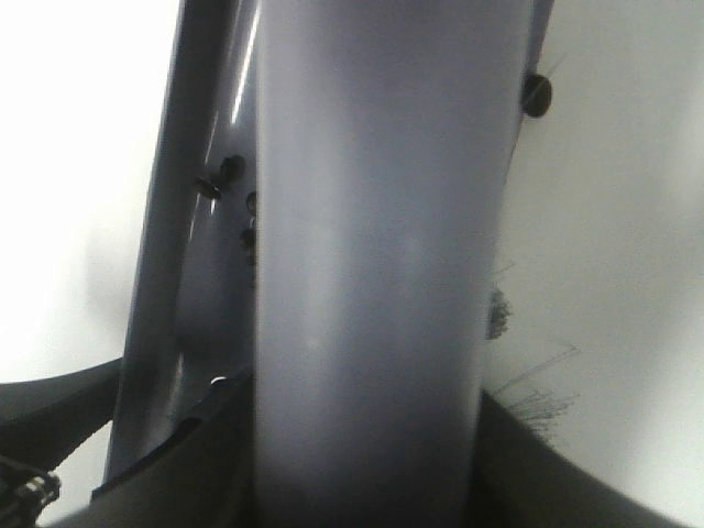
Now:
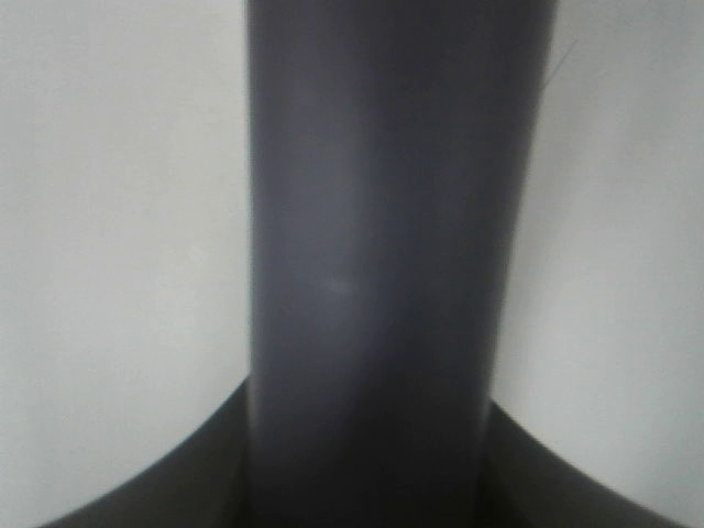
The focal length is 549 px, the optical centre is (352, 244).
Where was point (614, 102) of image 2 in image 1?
out of view
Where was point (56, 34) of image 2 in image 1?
out of view
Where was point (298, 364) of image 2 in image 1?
moved
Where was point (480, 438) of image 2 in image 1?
on the gripper
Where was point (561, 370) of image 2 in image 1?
out of view
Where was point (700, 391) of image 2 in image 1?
out of view
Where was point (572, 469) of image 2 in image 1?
on the gripper
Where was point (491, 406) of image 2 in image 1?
on the gripper
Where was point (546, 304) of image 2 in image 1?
out of view
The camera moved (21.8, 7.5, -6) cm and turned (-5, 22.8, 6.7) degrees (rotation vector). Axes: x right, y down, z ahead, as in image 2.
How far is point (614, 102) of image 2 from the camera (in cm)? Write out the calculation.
Same point in image 1: out of view, so can't triangulate
Estimated depth ≈ 20.5 cm
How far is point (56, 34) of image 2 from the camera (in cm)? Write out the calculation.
Same point in image 1: out of view, so can't triangulate
Estimated depth ≈ 21.0 cm
